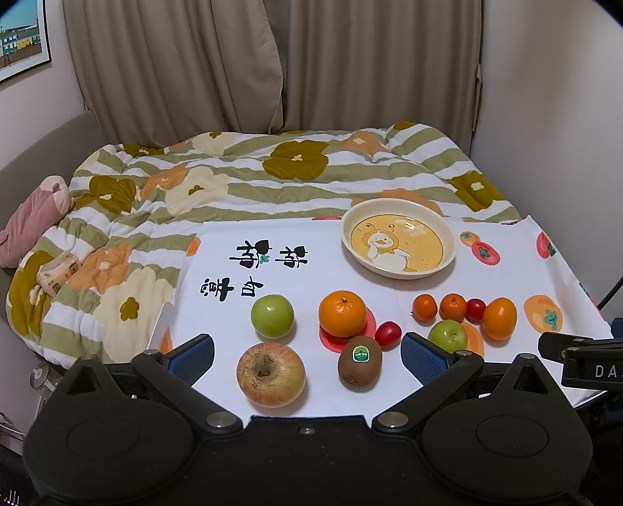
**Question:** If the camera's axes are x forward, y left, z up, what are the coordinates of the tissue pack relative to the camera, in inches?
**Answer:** (24.9, 29.3, -0.1)

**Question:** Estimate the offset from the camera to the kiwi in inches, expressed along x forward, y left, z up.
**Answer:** (11.7, -2.2, -3.8)

